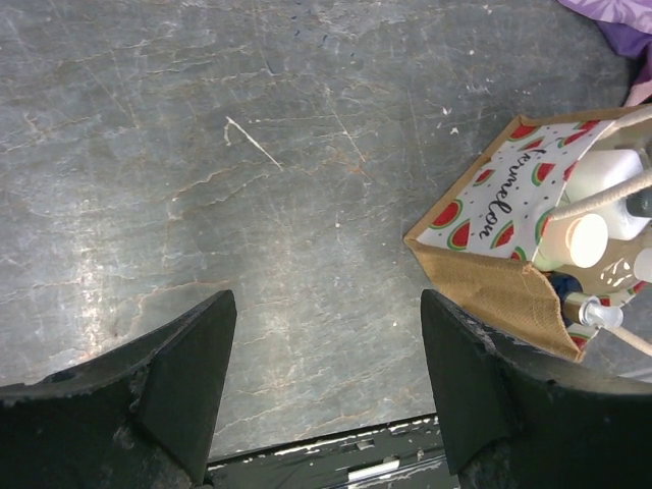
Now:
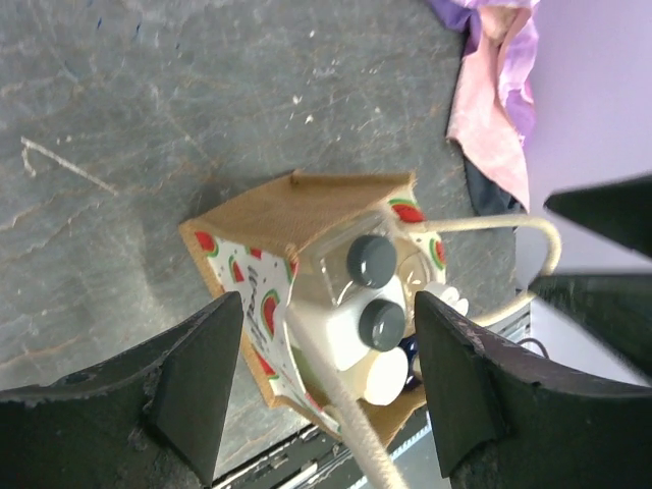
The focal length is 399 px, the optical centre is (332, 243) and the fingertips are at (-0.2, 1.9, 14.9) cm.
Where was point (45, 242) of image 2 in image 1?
[225, 198]
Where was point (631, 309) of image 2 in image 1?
out of view
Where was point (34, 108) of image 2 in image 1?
[239, 94]
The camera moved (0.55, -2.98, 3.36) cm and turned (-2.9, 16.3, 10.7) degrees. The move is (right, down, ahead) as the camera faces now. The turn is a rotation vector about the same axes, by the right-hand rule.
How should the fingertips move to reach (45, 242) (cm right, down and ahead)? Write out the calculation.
Match in image 1: (225, 198)
Lens distortion: small
With the camera's turn undone = (225, 198) rotated by (2.9, -16.3, -10.7) degrees = (79, 205)
Disparity in y = 205 - 242 = -37 px
Pixels from centre = 205 - 243 = -38 px
Depth = (focal length * move down - pixels from centre * move ahead) / disparity = (399 * (-2.98) - (-38) * 3.36) / (-37) = (-1189.02 - (-127.68)) / (-37) = -1061.34 / (-37) = 28.7 cm
Right of the camera ~ -21.0 cm
Down from the camera ~ -0.1 cm
Offset = (right, down, depth) - fingertips = (-21.0, -0.1, 28.7) - (-0.2, 1.9, 14.9) = (-20.8, -2.0, 13.8) cm
Would closing now pinch that exact spot? no
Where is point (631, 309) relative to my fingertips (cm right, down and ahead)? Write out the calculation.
Match in image 1: out of view, so can't triangulate
Estimated depth ~ 17.4 cm
Right of the camera ~ 13.2 cm
Down from the camera ~ 2.9 cm
Offset = (right, down, depth) - fingertips = (13.2, 2.9, 17.4) - (-0.2, 1.9, 14.9) = (13.4, 1.0, 2.5) cm
Would closing now pinch that exact spot? no
